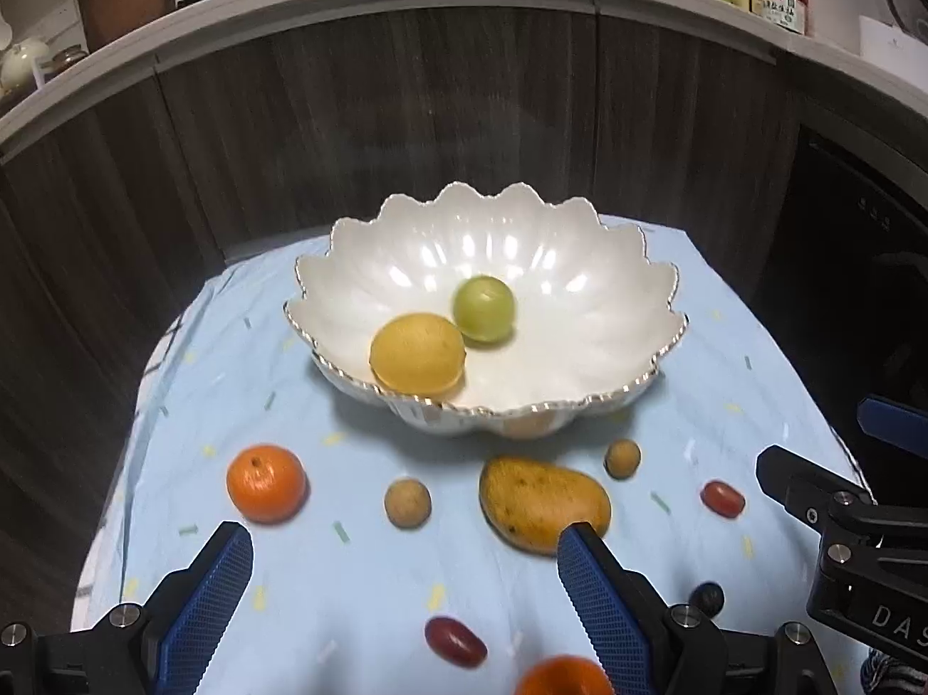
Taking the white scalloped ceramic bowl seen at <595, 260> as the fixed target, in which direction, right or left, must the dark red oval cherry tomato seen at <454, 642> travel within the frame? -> right
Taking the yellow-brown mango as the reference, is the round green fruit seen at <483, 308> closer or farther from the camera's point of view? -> farther
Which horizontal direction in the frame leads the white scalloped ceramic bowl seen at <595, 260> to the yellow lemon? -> left
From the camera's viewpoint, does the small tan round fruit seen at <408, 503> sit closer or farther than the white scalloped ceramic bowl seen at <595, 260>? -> closer
